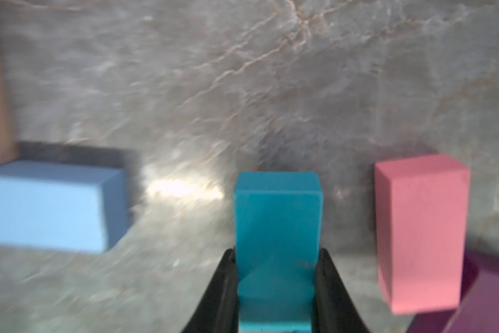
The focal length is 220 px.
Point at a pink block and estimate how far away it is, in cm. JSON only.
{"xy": [422, 185], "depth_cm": 8.1}
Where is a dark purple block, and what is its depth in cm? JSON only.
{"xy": [498, 290], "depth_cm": 9.4}
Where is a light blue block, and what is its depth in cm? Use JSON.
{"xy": [27, 203], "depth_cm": 8.6}
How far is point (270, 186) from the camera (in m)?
0.079
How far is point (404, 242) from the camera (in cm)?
8.7
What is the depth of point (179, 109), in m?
0.090
